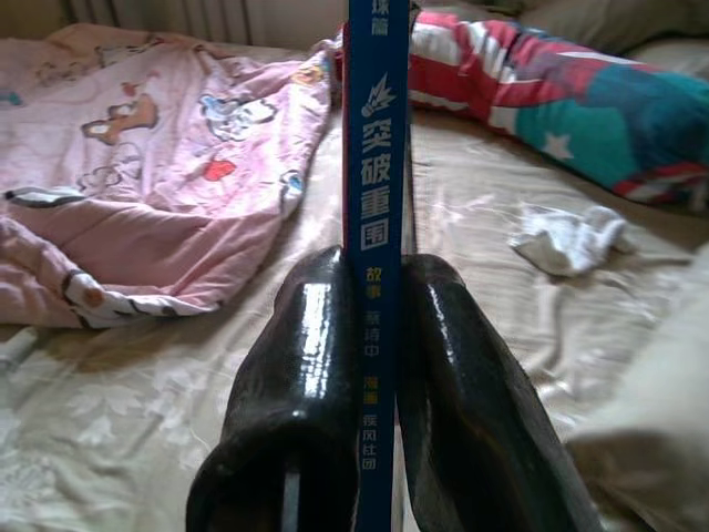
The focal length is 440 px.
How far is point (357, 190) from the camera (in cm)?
7.6
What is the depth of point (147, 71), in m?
1.131
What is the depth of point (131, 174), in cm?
73.5
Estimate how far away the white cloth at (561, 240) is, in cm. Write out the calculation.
True size: about 18.8 cm
Opposite edges: (511, 239), (630, 243)
Apparent size = sqrt((630 - 511)^2 + (243 - 239)^2) = 119 px
Depth = focal length * true size / apparent size = 440 * 18.8 / 119 = 69.5 cm
